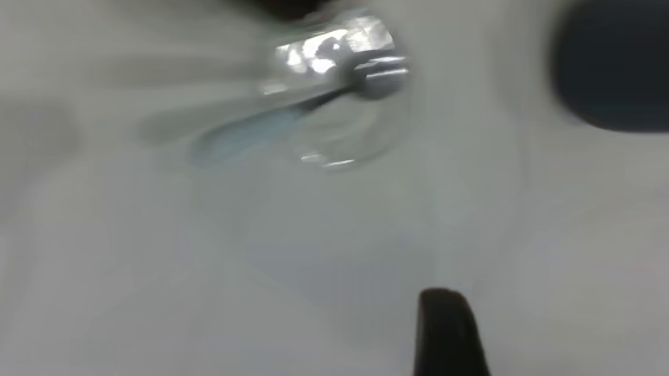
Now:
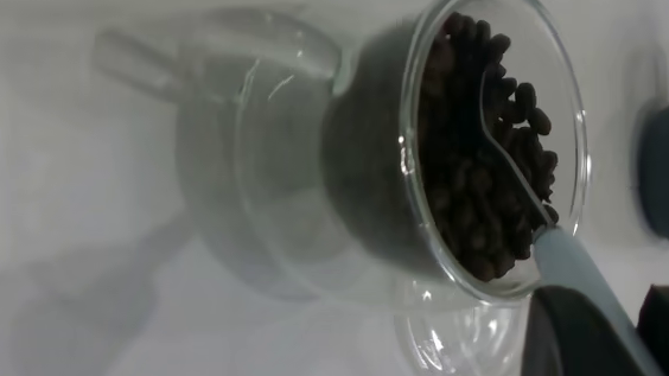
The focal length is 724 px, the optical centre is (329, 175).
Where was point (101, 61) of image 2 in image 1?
out of view
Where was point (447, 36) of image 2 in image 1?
out of view
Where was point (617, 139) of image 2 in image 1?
[534, 10]
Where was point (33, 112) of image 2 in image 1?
out of view
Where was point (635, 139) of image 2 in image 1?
[556, 16]
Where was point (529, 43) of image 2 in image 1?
out of view
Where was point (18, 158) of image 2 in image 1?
out of view
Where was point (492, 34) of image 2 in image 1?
out of view
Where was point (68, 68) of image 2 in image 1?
out of view
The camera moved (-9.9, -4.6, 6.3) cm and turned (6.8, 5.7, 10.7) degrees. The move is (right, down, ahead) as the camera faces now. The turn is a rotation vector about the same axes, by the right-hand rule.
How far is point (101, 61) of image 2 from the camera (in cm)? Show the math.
Match in image 1: out of view, so can't triangulate
Estimated depth ≈ 21.0 cm
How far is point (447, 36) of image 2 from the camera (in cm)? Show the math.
Match in image 1: out of view, so can't triangulate
Estimated depth ≈ 20.0 cm
